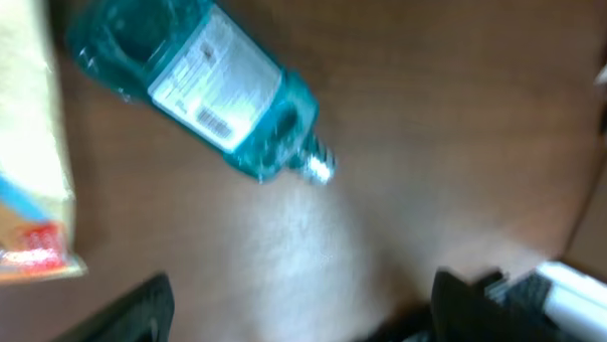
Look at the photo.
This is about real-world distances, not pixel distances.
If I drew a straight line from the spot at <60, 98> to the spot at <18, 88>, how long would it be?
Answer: ~2.2 cm
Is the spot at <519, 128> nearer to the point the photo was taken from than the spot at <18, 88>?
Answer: no
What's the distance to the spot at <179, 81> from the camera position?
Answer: ~17.7 cm
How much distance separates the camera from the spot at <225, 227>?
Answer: ~26.1 cm
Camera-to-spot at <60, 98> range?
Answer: ~17.9 cm
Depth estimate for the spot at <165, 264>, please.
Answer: ~24.4 cm
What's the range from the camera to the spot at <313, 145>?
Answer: ~24.3 cm
